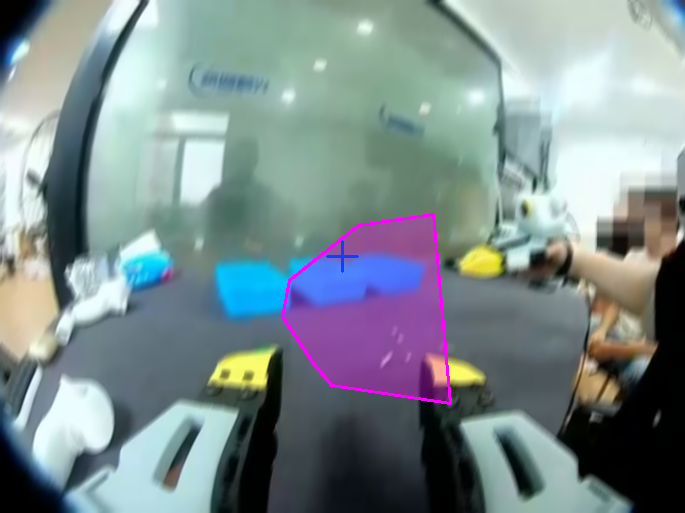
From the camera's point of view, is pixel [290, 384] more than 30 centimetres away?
Nope
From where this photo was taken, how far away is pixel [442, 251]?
108.0 centimetres
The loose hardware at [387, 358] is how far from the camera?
28.9 centimetres
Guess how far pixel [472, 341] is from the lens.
32.0 centimetres
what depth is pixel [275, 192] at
65.5 centimetres
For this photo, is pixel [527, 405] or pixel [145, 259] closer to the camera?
Pixel [527, 405]
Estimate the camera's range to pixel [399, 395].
21.8 centimetres
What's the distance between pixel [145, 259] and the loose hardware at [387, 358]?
52.9 centimetres
